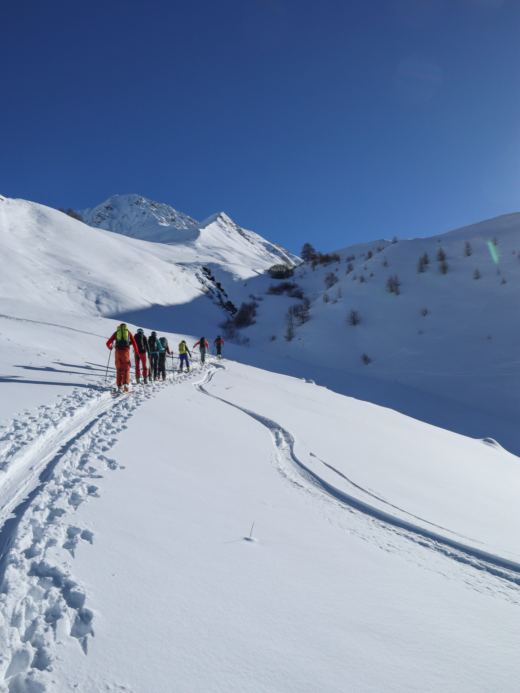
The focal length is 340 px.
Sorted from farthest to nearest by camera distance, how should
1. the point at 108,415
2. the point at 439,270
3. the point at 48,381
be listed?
the point at 439,270 → the point at 48,381 → the point at 108,415

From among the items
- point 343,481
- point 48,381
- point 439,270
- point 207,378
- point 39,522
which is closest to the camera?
point 39,522

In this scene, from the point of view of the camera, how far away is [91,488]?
314 centimetres

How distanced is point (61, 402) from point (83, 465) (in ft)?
11.0

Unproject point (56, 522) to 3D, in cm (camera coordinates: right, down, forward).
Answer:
(-153, 132, 256)

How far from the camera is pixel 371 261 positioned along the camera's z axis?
3659 centimetres

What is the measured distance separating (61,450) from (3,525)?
5.64 ft

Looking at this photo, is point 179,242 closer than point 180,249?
No

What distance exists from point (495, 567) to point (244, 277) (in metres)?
53.2

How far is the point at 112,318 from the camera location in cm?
2730

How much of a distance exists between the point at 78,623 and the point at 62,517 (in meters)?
1.14

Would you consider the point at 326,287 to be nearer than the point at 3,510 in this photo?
No

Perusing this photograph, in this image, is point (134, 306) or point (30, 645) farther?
point (134, 306)

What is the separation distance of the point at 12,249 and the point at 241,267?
38736 millimetres

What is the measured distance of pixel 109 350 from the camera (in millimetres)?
13805

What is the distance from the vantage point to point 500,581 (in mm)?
2514

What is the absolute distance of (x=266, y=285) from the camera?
5341cm

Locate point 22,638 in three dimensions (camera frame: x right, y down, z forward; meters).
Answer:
(-1.13, 1.39, 1.62)

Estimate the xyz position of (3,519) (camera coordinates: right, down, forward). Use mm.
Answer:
(-2010, 1356, 2678)

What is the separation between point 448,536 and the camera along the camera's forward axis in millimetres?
3033

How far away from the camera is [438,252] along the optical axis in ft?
104

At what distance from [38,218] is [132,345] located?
3474 cm

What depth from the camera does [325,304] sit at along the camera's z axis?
106 feet
